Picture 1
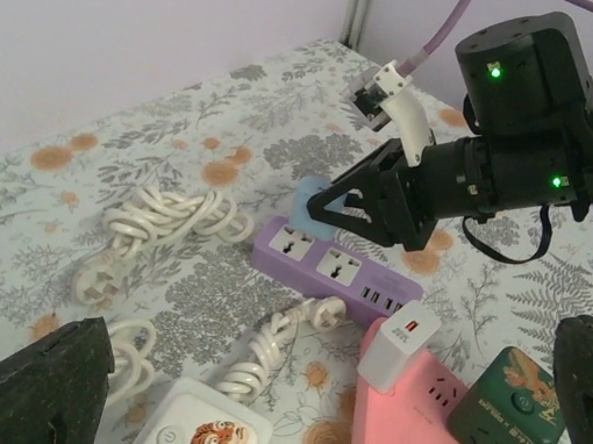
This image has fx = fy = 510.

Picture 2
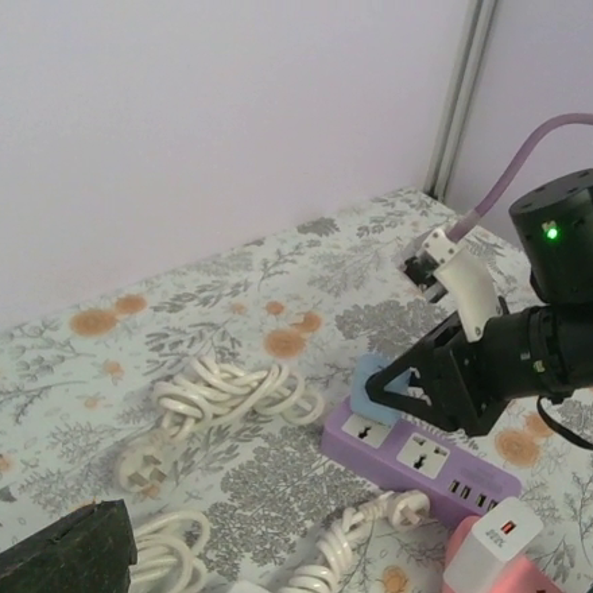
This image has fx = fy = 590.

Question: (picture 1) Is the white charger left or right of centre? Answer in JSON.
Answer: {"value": "right"}

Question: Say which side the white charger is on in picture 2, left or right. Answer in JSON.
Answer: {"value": "right"}

